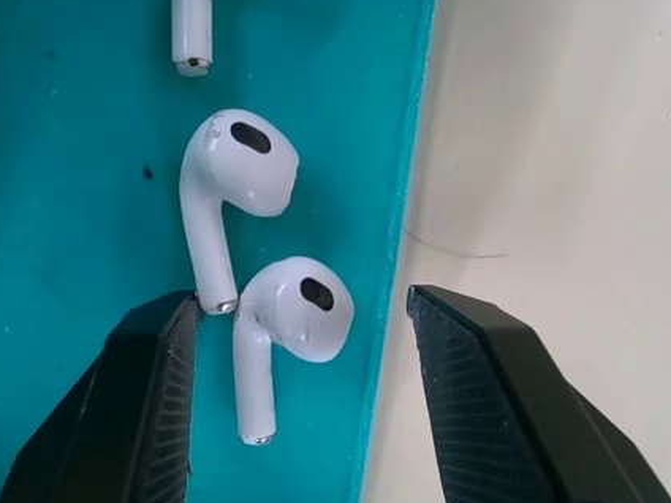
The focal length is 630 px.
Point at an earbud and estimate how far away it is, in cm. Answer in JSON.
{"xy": [298, 306], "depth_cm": 10.5}
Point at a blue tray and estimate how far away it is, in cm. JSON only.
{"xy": [5, 225], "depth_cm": 11.3}
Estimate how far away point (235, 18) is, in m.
0.117
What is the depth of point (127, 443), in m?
0.063
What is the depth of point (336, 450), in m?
0.126
